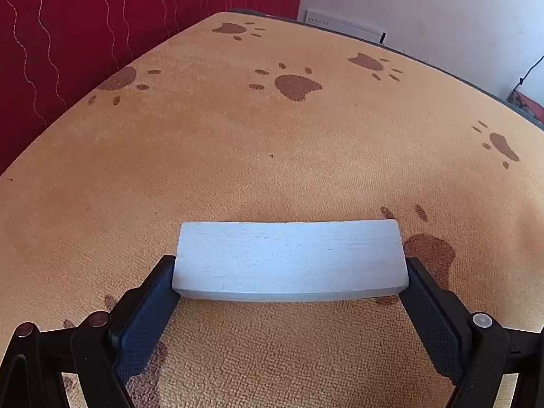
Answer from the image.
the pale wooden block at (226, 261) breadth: 30 millimetres
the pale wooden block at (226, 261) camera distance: 105 millimetres
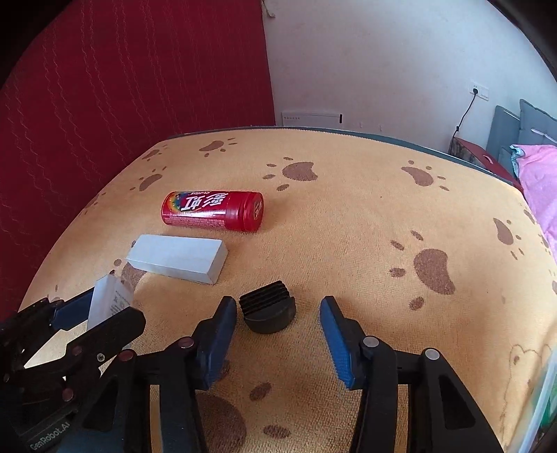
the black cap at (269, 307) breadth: 29 millimetres
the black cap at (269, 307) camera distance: 112 millimetres
